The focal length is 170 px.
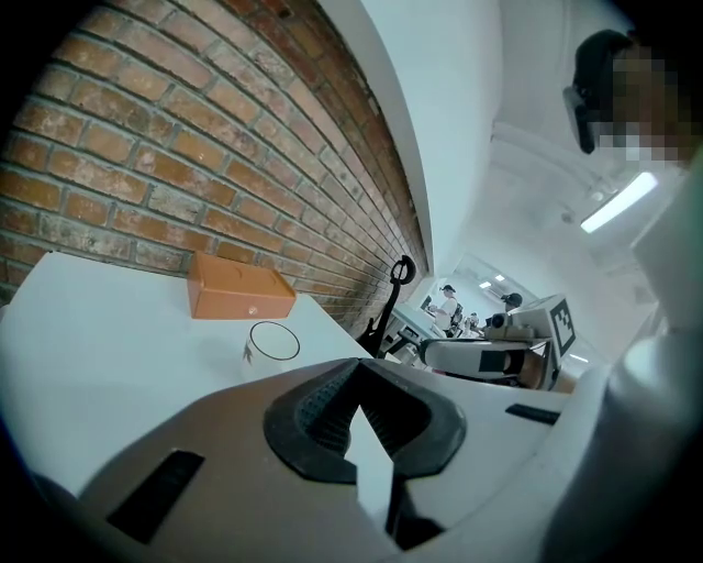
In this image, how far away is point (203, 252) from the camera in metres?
0.307

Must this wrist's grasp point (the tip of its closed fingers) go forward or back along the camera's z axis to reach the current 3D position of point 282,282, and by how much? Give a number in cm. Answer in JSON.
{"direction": "forward", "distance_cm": 35.2}

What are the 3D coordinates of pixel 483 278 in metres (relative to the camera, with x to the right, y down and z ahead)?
(3.409, -0.023, 3.732)

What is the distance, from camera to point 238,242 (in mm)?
367

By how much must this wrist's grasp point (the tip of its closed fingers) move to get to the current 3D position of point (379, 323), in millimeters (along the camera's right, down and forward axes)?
(127, 185, 762)

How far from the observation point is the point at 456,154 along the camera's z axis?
68.7 centimetres

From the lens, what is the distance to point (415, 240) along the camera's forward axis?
1355 mm

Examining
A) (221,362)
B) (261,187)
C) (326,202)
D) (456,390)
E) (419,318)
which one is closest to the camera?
(456,390)

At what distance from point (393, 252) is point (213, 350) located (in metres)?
1.106

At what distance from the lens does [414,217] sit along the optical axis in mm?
1078

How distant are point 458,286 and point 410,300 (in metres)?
2.177

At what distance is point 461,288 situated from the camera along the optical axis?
394.4 centimetres

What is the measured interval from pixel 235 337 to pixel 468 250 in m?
3.173

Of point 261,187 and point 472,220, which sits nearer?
point 261,187

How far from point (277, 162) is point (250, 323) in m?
0.384

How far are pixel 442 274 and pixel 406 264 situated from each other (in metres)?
2.050

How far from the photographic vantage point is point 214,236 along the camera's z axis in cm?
31.2

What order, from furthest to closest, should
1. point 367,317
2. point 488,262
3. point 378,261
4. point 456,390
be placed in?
point 488,262, point 367,317, point 378,261, point 456,390

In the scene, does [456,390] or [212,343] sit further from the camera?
[212,343]

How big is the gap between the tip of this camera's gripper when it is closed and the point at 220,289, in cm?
30.2

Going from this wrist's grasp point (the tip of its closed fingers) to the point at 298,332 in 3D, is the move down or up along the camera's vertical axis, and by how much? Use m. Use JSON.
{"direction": "down", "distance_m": 0.089}

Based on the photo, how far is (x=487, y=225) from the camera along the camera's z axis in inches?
93.77

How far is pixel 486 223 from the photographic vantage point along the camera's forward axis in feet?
7.848

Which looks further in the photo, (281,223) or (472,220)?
(472,220)

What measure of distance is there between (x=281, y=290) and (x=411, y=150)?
0.626m

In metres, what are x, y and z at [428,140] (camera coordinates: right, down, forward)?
(0.263, -0.494, 0.456)

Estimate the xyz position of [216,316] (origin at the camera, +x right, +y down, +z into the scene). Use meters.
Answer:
(-0.276, 0.073, 0.274)
